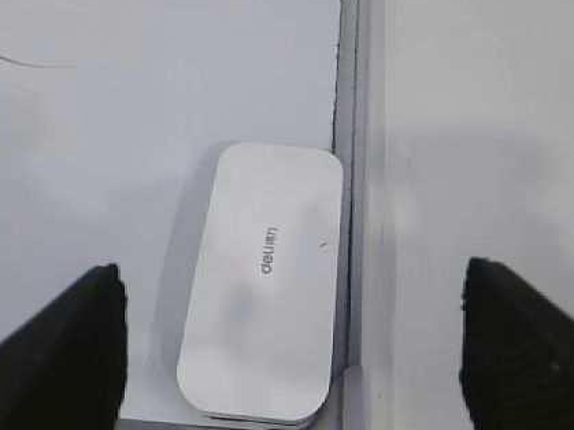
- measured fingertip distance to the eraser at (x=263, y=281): 16.5 cm
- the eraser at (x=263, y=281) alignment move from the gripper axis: left: 1.0 cm, then down: 8.9 cm
